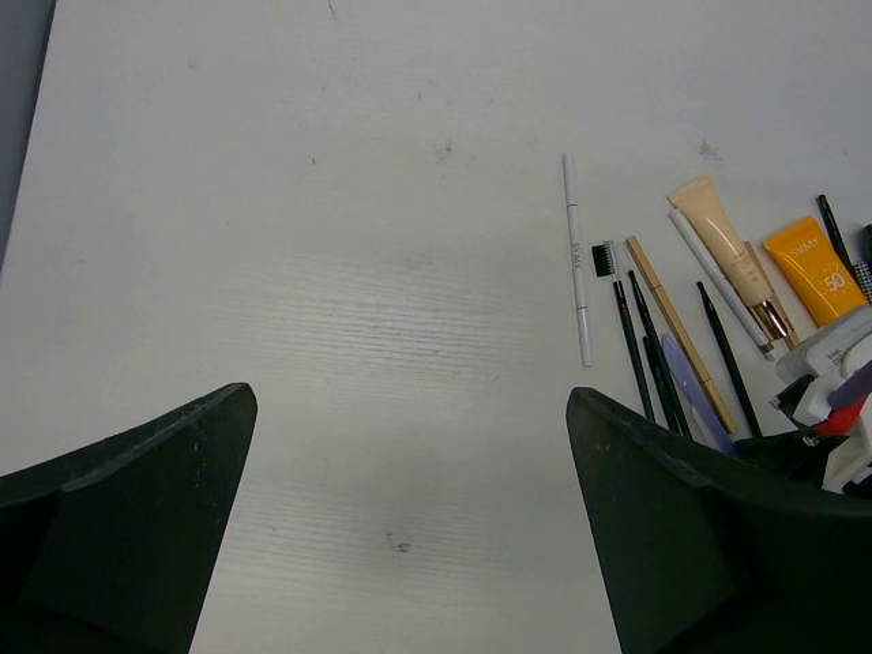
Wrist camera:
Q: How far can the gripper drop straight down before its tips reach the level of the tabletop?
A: 8.2in.
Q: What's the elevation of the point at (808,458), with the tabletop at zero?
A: 4.8in.
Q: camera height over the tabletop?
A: 14.1in.
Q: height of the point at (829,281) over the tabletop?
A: 0.6in.
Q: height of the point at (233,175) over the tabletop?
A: 0.0in.
